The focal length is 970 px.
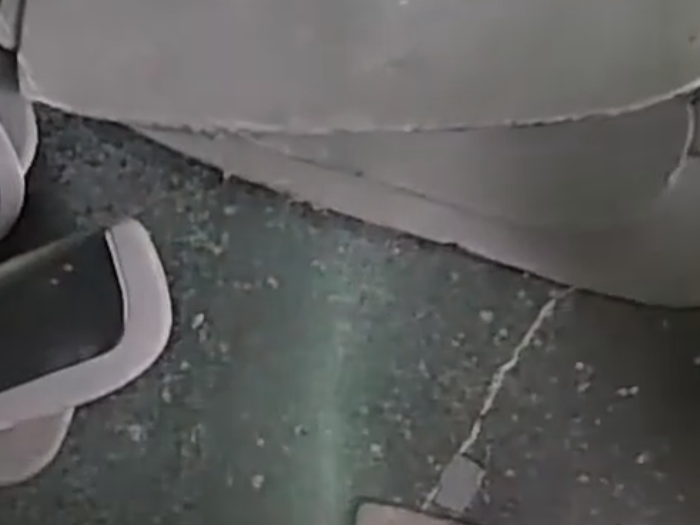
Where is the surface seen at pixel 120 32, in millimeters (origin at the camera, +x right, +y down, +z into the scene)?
(-57, -57, 250)

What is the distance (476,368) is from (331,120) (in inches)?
2.88

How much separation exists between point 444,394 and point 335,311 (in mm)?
36

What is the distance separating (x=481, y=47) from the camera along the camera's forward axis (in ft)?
0.803

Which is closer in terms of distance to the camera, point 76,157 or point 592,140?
point 592,140

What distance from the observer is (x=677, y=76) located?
0.234 metres

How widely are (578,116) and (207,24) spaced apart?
0.094m

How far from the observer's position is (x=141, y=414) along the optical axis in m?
0.253

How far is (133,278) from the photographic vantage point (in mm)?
239

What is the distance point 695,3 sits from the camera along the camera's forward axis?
0.237m

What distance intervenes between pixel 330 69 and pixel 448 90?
3.0cm

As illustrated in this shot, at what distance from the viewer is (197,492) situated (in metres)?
0.248

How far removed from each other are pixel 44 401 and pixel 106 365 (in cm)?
1.9

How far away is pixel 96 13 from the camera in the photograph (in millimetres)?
250

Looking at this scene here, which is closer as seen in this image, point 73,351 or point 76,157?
point 73,351

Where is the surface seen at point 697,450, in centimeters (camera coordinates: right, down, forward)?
(8.9, 4.8, 24.5)

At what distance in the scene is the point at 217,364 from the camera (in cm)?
25.5

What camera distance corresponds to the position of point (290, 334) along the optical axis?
25.4 centimetres

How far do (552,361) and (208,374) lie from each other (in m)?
0.090

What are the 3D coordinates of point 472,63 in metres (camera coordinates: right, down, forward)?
(0.030, -0.048, 0.245)
